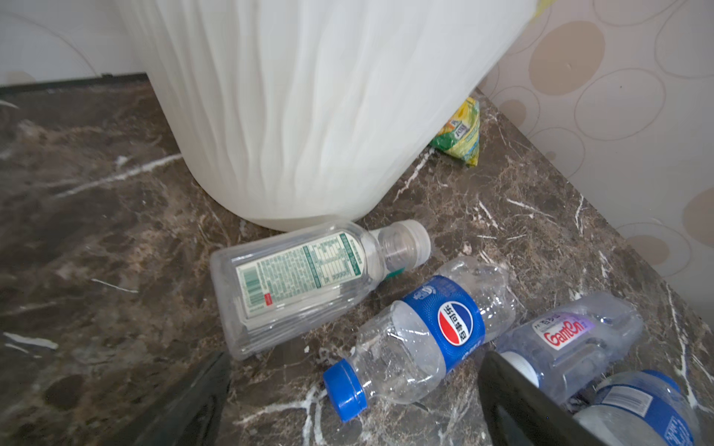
Q1. If the image is revealed gradually from the bottom up, which of the Pepsi bottle near (415,341) or the green-yellow snack packet near (454,140) appears last?
A) the green-yellow snack packet
B) the Pepsi bottle
A1. A)

Q2. From the camera's view, which side of the Pepsi bottle near (415,341), left or right, is farther from the gripper?
A) left
B) right
A2. B)

